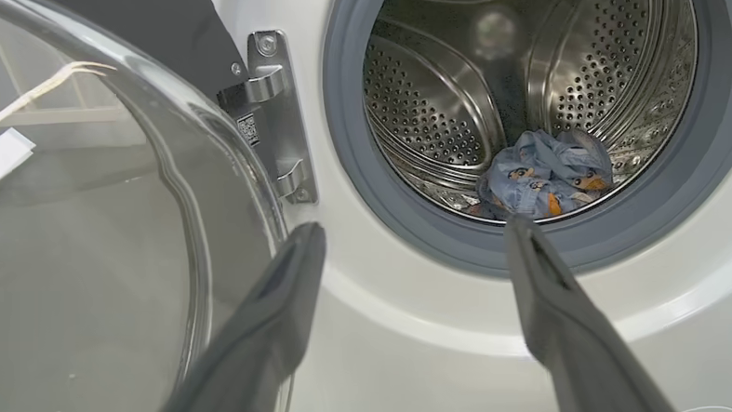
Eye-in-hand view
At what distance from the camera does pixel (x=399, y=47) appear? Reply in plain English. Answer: Roughly 666 millimeters from the viewpoint.
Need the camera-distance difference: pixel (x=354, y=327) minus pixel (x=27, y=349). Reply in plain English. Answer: By about 211 millimeters.
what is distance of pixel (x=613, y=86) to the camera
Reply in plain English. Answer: Close to 646 millimeters.
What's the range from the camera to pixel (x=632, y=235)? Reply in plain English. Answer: Roughly 383 millimeters.
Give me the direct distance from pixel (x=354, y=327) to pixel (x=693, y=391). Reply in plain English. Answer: roughly 347 millimeters
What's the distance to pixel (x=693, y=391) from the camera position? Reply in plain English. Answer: Looks like 443 millimeters.
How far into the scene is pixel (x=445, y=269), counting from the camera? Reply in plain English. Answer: About 432 millimeters from the camera.
